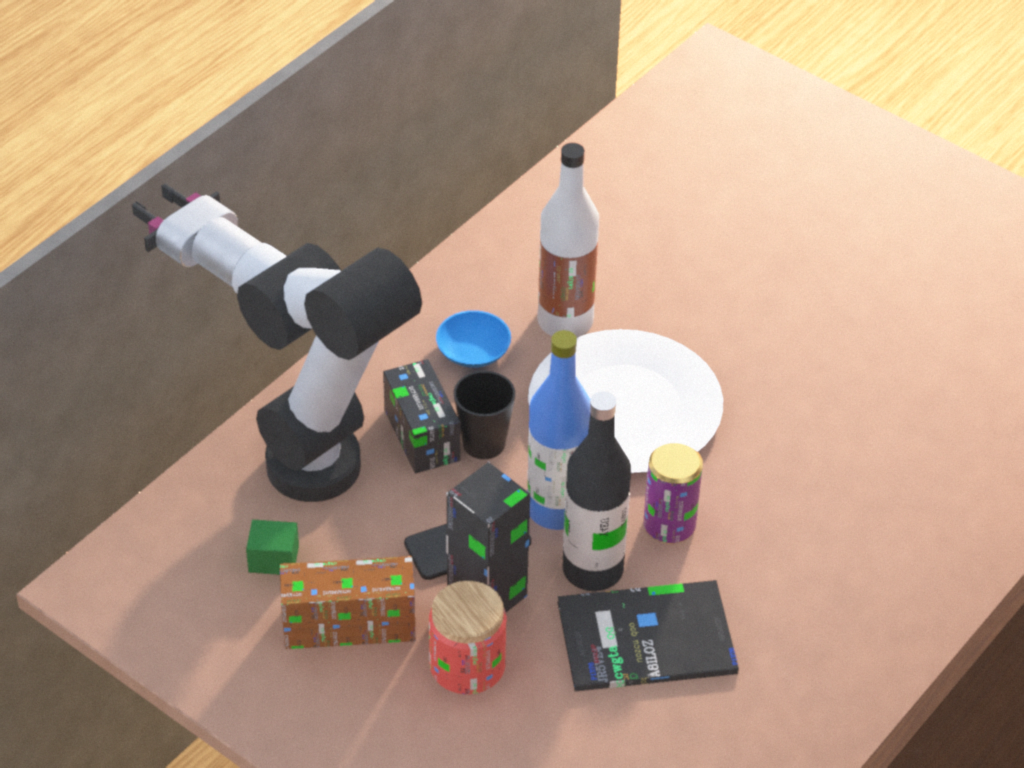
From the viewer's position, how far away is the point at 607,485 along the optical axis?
2795 millimetres

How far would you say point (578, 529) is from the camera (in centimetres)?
285.8

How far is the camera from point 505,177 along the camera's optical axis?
3.781 m

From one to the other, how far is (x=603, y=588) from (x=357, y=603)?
31.5 centimetres

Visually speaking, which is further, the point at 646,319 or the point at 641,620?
the point at 646,319

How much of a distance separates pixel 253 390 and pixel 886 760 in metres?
1.363

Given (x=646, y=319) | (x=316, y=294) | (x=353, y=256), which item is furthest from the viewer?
(x=353, y=256)

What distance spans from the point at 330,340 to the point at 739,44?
3.861 feet

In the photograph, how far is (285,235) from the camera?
3.345 m

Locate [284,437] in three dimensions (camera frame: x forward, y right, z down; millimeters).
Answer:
(2958, -280, 66)

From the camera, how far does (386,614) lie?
283.3 centimetres

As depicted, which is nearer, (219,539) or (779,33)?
(219,539)

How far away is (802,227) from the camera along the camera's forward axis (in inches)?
133.22

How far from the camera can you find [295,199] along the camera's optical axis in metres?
3.322

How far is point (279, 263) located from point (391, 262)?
19.9 cm

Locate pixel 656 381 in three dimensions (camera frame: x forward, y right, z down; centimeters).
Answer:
(317.0, 19.0, -0.3)

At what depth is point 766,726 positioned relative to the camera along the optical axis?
2.799 m
